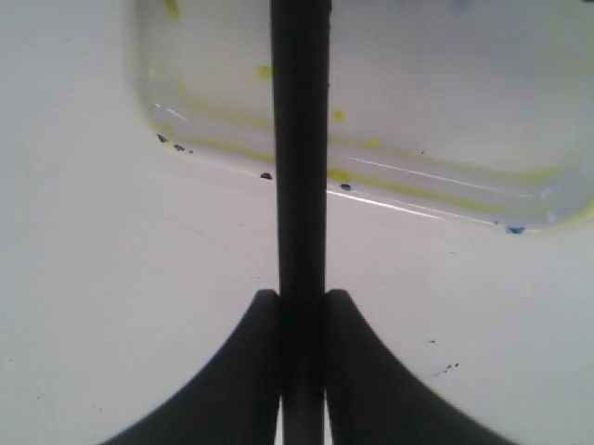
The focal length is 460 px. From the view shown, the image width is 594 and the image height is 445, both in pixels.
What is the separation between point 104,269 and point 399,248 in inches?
6.70

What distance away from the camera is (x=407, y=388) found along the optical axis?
2.91 inches

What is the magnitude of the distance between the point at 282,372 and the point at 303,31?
0.251 feet

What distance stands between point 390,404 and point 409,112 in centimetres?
13.8

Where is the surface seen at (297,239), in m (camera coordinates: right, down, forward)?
(0.000, 0.009, 0.104)

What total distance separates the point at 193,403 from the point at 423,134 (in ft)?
0.482

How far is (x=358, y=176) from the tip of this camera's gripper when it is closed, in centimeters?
9.4

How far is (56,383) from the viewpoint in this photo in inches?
12.66

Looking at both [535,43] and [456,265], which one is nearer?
[535,43]

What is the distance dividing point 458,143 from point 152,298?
186 mm

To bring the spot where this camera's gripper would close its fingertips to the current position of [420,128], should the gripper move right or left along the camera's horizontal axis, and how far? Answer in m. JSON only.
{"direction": "right", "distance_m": 0.049}

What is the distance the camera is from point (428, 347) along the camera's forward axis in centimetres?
22.3

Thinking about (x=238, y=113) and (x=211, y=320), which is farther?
(x=211, y=320)

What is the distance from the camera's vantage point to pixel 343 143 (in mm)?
197

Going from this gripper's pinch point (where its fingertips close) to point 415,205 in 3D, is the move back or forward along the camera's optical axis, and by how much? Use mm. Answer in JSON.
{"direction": "forward", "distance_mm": 78}

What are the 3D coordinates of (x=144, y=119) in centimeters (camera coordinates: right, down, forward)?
(-7.3, -4.0, 22.2)

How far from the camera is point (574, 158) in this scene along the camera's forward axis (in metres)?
0.173

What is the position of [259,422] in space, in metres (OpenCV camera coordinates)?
(-0.005, 0.033, 0.070)

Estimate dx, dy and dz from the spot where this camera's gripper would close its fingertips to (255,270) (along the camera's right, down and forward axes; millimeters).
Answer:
(-22, 3, 115)

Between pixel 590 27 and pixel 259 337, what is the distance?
154 mm

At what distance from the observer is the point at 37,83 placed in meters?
0.235

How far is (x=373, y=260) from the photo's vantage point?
0.214m

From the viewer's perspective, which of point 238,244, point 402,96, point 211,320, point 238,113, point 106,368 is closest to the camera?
point 402,96

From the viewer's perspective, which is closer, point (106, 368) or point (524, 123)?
point (524, 123)

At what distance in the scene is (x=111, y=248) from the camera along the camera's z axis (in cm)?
26.0

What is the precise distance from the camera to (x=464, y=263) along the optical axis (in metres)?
0.202

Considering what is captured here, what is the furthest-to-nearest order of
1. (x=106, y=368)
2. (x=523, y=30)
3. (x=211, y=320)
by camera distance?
(x=106, y=368) → (x=211, y=320) → (x=523, y=30)
